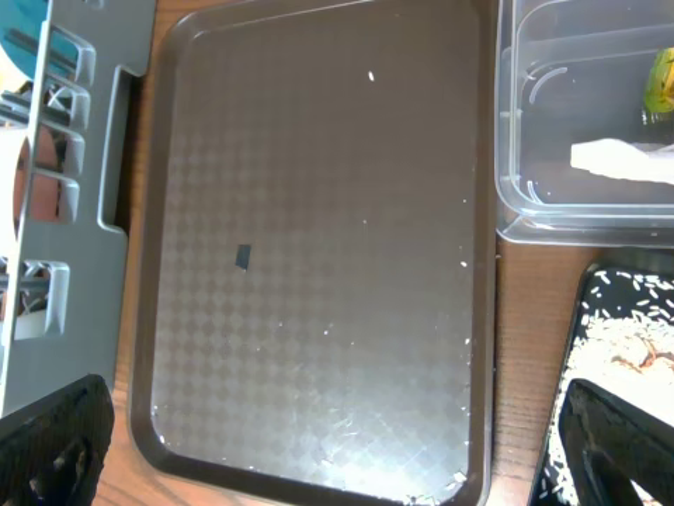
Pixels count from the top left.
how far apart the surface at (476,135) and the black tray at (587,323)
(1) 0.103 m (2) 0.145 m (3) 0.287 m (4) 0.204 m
(2) 0.145 m
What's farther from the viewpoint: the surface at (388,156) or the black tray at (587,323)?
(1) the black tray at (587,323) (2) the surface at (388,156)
(2) the surface at (388,156)
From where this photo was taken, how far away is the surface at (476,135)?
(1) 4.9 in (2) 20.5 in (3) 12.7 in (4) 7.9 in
(3) 12.7 in
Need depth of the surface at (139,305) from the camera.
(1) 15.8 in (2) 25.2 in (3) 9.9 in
(1) 15.8 in
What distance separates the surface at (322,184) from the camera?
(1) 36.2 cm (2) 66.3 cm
(1) 36.2 cm
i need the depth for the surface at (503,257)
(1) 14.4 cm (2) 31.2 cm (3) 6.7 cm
(2) 31.2 cm
